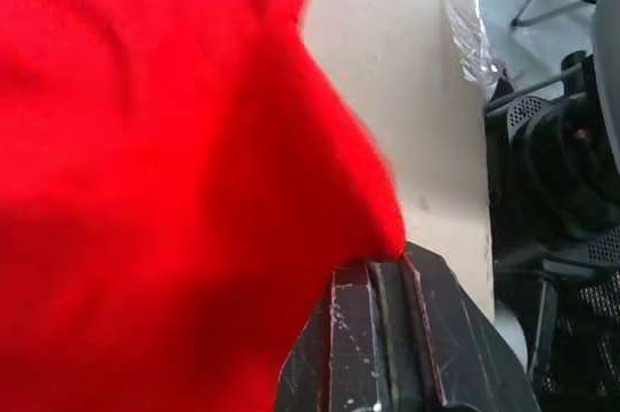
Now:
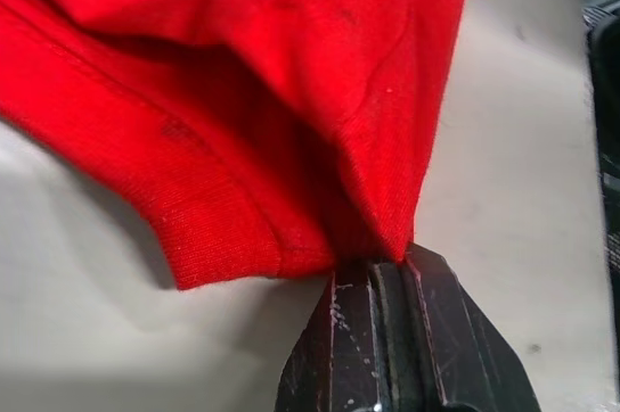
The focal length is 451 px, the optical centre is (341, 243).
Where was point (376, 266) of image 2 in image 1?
on the gripper
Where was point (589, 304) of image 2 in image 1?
out of view
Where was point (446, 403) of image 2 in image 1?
on the gripper
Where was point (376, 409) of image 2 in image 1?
on the gripper
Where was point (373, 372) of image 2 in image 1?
on the gripper
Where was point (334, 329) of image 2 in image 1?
on the gripper
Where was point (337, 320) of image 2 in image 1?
on the gripper
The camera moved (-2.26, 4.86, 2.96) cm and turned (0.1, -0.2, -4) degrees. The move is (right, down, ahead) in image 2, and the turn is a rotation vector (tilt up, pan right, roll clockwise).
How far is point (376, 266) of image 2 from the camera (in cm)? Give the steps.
Same point in image 1: it moves with the camera, so can't triangulate
Estimated depth ≈ 7.6 cm
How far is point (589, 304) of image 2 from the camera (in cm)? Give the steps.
Same point in image 1: out of view, so can't triangulate
Estimated depth ≈ 11.7 cm
